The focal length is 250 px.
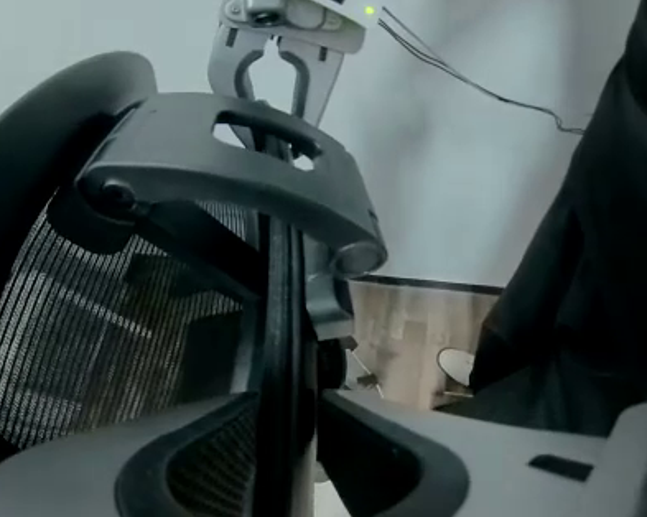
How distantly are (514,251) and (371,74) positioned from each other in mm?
812

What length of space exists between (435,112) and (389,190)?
10.91 inches

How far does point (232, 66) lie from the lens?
0.154 metres

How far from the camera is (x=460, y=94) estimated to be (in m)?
0.517

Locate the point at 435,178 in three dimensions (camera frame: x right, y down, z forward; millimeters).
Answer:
(339, -243, 722)

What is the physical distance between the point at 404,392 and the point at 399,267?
1.784 ft

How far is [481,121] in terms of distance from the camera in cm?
55.3

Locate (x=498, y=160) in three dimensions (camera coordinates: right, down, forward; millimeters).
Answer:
(496, -282, 625)

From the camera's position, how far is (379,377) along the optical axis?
3.293 feet

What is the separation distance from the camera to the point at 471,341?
100.3 centimetres

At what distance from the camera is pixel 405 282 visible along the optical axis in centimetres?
117.0

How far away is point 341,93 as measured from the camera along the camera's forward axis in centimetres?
56.9

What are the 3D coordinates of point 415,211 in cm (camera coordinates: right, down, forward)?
(31.7, -16.3, 84.0)

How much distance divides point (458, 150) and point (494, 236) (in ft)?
1.278

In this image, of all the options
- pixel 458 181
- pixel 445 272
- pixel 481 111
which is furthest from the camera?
pixel 445 272

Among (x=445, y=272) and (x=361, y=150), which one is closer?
(x=361, y=150)

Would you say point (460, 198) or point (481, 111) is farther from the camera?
point (460, 198)

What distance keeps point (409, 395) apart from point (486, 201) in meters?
0.799

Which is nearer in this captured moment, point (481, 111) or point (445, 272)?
point (481, 111)

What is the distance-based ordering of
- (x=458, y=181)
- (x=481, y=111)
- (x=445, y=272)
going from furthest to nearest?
1. (x=445, y=272)
2. (x=458, y=181)
3. (x=481, y=111)

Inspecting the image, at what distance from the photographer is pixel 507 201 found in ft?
2.361

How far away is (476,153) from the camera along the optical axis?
62.9cm

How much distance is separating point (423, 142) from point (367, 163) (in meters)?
0.170
